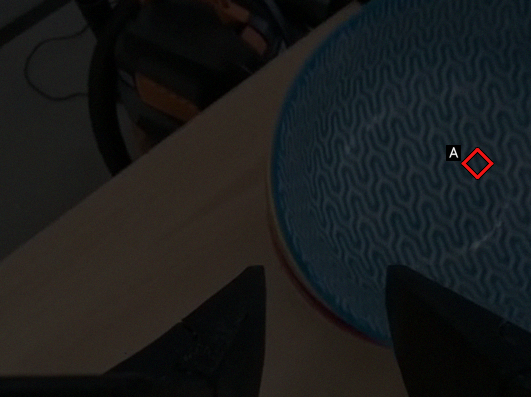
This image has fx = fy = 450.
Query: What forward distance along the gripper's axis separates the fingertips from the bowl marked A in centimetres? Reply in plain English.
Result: About 6.4 cm along the axis.
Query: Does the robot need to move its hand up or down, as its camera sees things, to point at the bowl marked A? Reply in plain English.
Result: Head up to aim at the bowl marked A.
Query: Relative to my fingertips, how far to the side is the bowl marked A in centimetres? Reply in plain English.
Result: 6.0 cm right, roughly.
